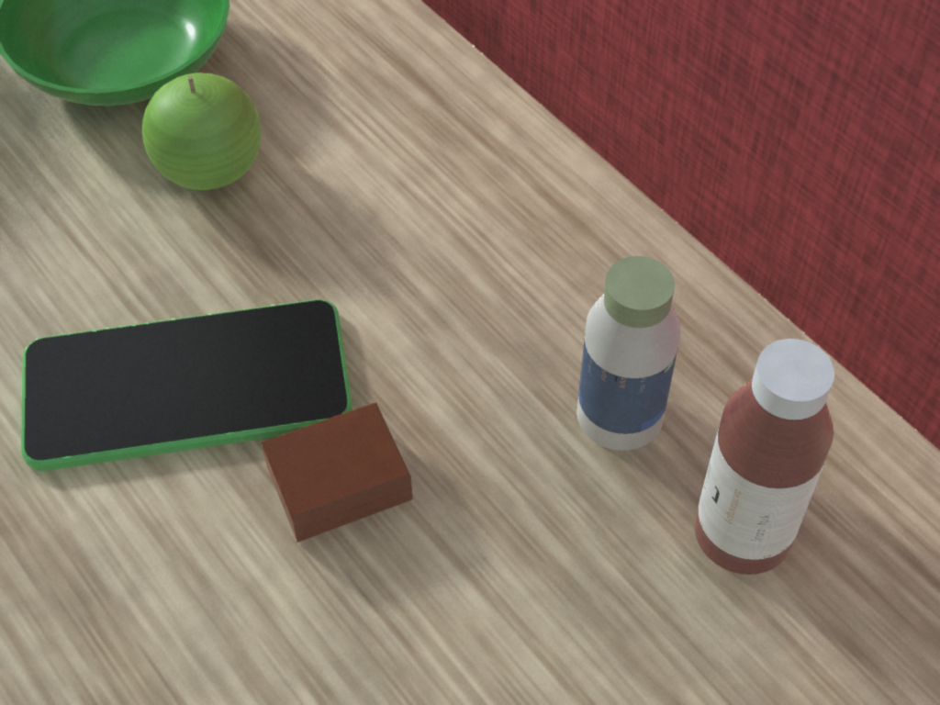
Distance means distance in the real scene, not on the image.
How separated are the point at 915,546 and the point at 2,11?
585mm

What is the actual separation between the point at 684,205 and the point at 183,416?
53.3 centimetres

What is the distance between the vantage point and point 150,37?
0.847 m

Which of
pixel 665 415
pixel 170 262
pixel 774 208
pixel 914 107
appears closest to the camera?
pixel 665 415

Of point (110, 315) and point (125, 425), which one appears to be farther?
point (110, 315)

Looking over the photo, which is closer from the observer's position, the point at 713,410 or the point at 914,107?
the point at 713,410

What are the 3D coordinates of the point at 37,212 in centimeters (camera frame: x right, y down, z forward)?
(-23.9, -7.7, 77.0)

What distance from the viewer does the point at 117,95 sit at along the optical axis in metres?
0.777

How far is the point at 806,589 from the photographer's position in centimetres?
63.5

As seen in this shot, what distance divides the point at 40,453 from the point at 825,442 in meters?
0.365

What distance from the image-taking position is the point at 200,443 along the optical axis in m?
0.675

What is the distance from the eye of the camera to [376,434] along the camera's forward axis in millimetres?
656

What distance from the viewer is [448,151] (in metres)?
0.795

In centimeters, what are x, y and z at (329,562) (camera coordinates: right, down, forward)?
(-6.5, 9.7, 64.4)

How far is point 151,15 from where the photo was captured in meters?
0.858

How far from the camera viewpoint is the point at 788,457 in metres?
0.561

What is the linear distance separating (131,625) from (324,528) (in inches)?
3.79

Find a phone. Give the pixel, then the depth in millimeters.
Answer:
(181, 384), 692 millimeters
